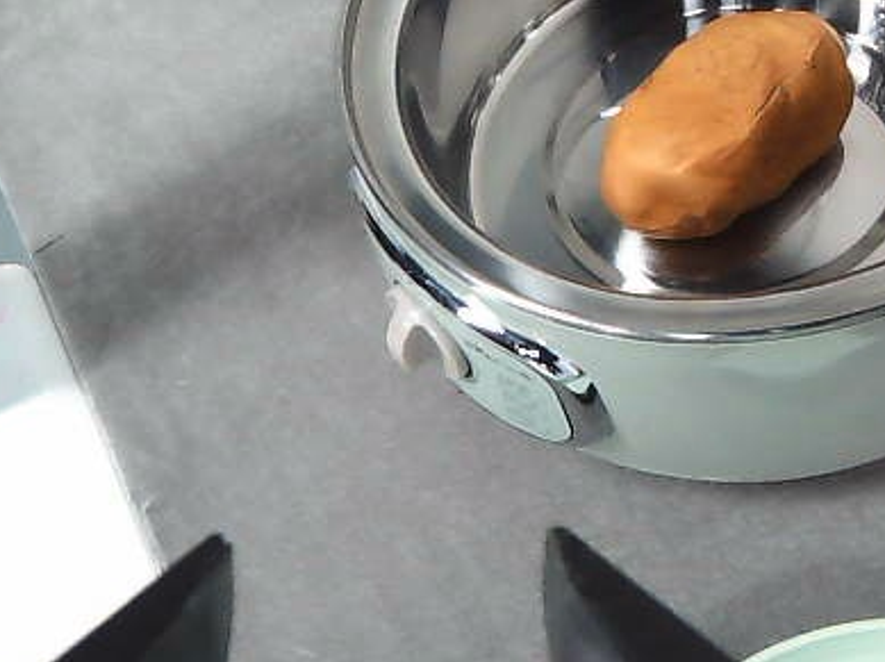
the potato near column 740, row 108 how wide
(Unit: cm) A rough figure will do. 6 centimeters
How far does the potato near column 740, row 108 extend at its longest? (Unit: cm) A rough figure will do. 9 centimeters
